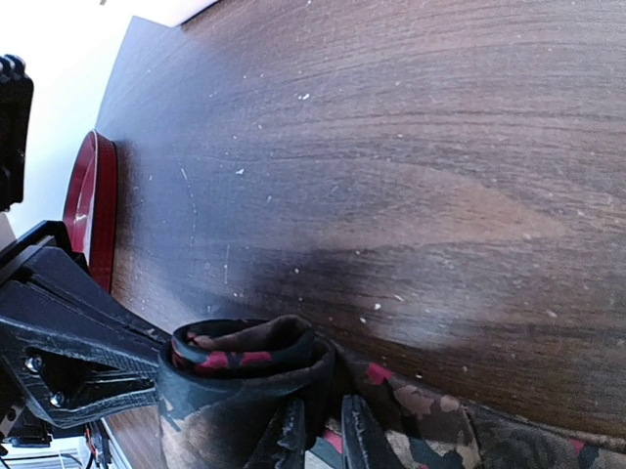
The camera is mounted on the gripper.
Which sits further from the lens, point (x=84, y=323) or point (x=157, y=238)? -> Point (x=157, y=238).
I need to know which of point (x=593, y=266) and point (x=52, y=245) is farther from the camera. -> Point (x=52, y=245).
Is point (x=430, y=33) less than 51 mm away from where the picture was taken? -> No.
point (x=140, y=145) vs point (x=526, y=433), which is further away -> Point (x=140, y=145).
In the actual world, point (x=84, y=323) is how far from point (x=140, y=145)? Answer in mm. -> ~223 mm.
What's the 3D distance point (x=593, y=266) to point (x=430, y=33)? Answer in mm. -> ~88 mm.
